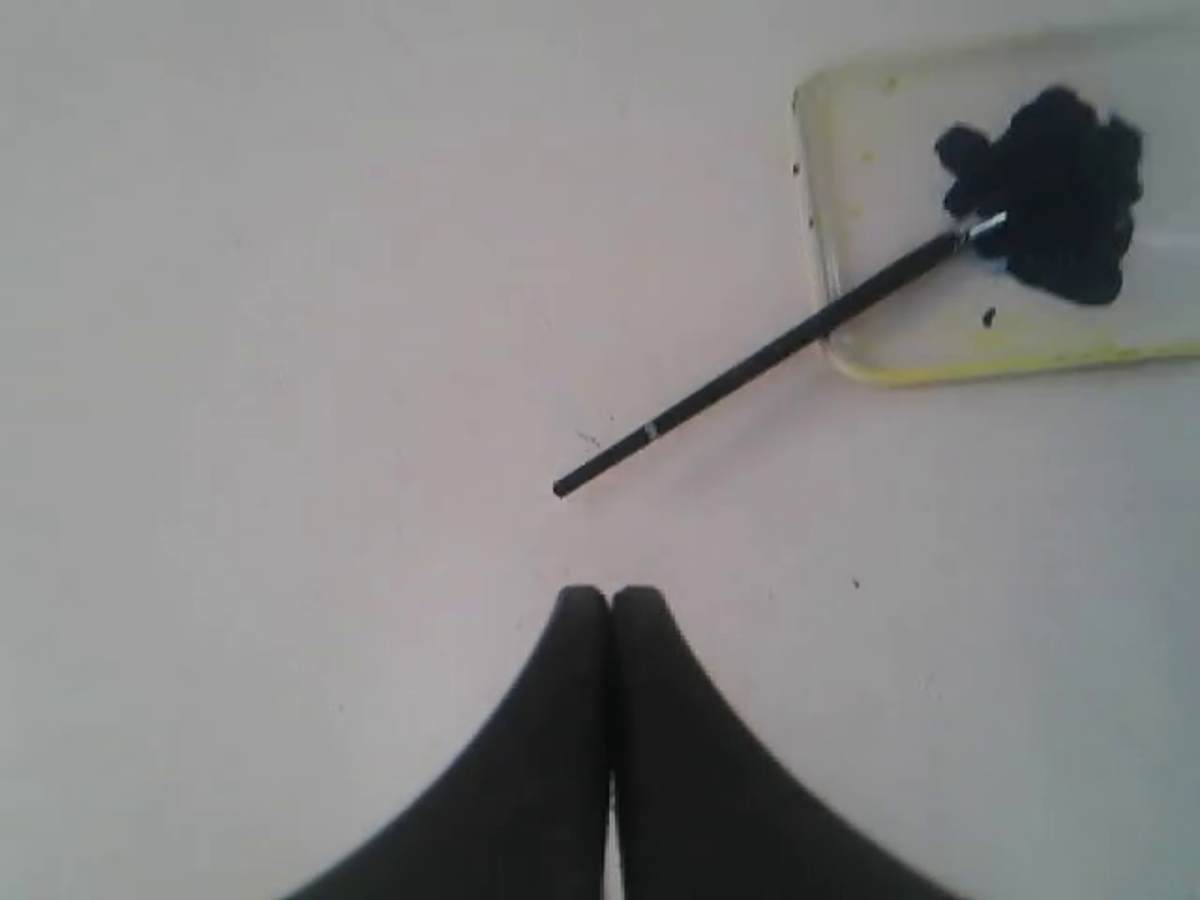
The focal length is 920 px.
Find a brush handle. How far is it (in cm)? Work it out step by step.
Position in the image: (934, 252)
Opposite edges: (554, 488), (963, 234)
Span in the image = √((963 - 554)² + (488 - 234)²) = 481 px
True span ≈ 25.0 cm
Distance from the camera = focal length × true span / span in the image = 920 × 25.0 / 481 = 47.8 cm
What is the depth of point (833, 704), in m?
0.420
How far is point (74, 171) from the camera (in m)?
0.608
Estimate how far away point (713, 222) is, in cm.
52.0
